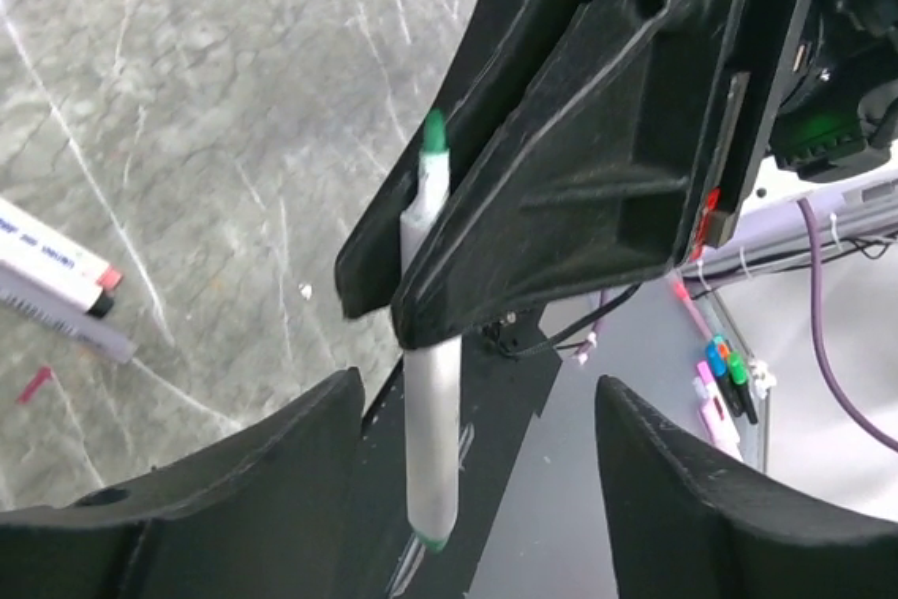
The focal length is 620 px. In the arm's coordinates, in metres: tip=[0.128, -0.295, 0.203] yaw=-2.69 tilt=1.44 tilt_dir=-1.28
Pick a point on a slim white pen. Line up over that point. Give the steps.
Slim white pen: pixel (430, 369)
Where the gripper would land: (146, 487)
Error right in the image ~ -0.021 m, after correcting for the viewing angle (in raw pixels, the point is right of the landing spot)
Error up in the image ~ -0.003 m
Image right, in the arm's axes = (cos(yaw), sin(yaw)) = (cos(-2.69), sin(-2.69)) = (-0.900, -0.436)
Image up, in the arm's axes = (-sin(yaw), cos(yaw)) = (0.436, -0.900)
Move = error right * image right + error up * image up = -0.021 * (-0.900, -0.436) + (-0.003) * (0.436, -0.900) = (0.018, 0.012) m
New position = tip + move = (0.128, -0.295) + (0.018, 0.012) = (0.146, -0.283) m
Distance to move = sqrt(0.018**2 + 0.012**2) = 0.022 m
Lined up before the move (within 0.02 m)? 0.022 >= 0.02, so no
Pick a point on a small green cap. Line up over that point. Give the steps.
Small green cap: pixel (433, 136)
Where the gripper would land: (146, 487)
Error right in the image ~ -0.040 m, after correcting for the viewing angle (in raw pixels, the point is right of the landing spot)
Error up in the image ~ 0.036 m
Image right, in the arm's axes = (cos(yaw), sin(yaw)) = (cos(-2.69), sin(-2.69)) = (-0.900, -0.436)
Image up, in the arm's axes = (-sin(yaw), cos(yaw)) = (0.436, -0.900)
Move = error right * image right + error up * image up = -0.040 * (-0.900, -0.436) + 0.036 * (0.436, -0.900) = (0.052, -0.015) m
New position = tip + move = (0.128, -0.295) + (0.052, -0.015) = (0.180, -0.310) m
Distance to move = sqrt(0.052**2 + (-0.015)**2) = 0.054 m
Lined up before the move (within 0.02 m)? 0.054 >= 0.02, so no
